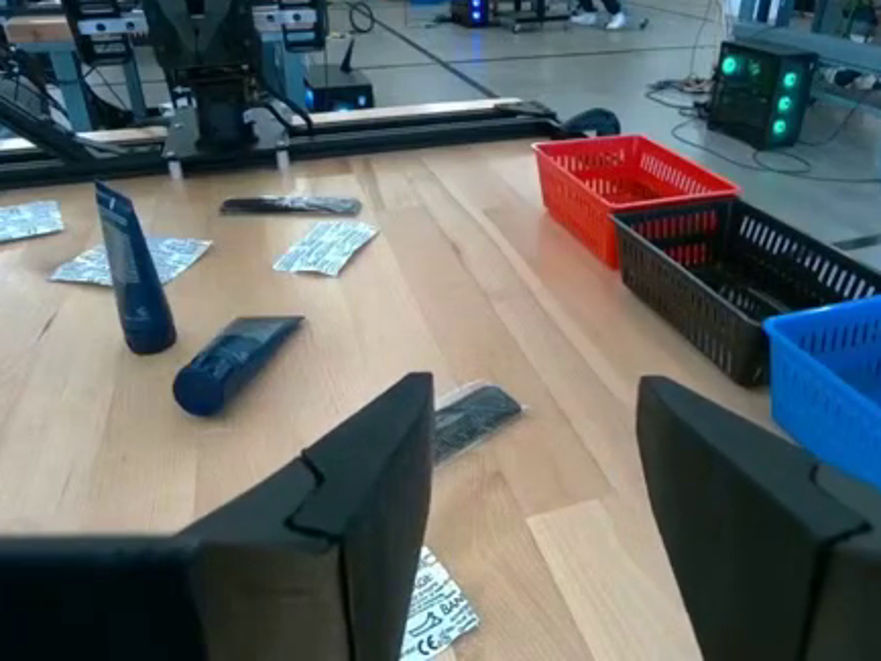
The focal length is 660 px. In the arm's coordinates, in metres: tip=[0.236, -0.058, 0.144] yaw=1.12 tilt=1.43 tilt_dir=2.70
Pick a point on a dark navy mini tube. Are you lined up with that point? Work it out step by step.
Dark navy mini tube: pixel (139, 287)
Going straight down, the gripper lands: below the image
Gap right in the image ≈ -0.213 m
Gap up in the image ≈ 0.250 m
Image right, in the arm's axes = (cos(yaw), sin(yaw)) = (cos(1.12), sin(1.12)) = (0.436, 0.900)
Image up, in the arm's axes = (-sin(yaw), cos(yaw)) = (-0.900, 0.436)
Move = gap right · image right + gap up · image up = -0.213 · (0.436, 0.900) + 0.250 · (-0.900, 0.436) = (-0.318, -0.083) m
New position = tip + move = (0.236, -0.058) + (-0.318, -0.083) = (-0.082, -0.141) m
Distance to move = √((-0.318)² + (-0.083)²) = 0.329 m
Lined up (within 0.02 m)? 0.329 ≥ 0.02, so no
